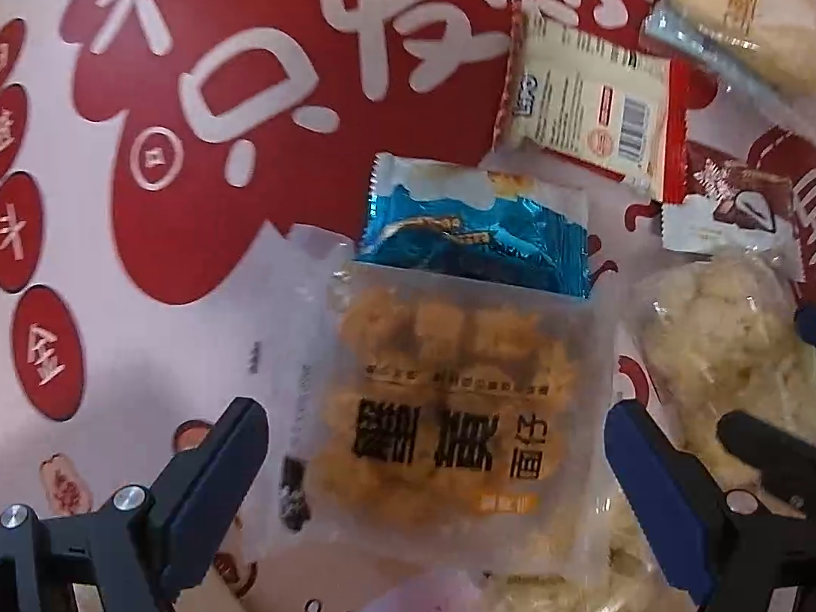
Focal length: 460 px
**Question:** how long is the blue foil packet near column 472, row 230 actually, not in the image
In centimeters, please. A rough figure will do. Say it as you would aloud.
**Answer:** eight centimetres

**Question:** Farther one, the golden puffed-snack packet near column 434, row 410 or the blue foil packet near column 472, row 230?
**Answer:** the blue foil packet

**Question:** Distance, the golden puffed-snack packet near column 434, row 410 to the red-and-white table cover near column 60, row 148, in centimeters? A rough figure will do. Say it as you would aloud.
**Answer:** twenty-one centimetres

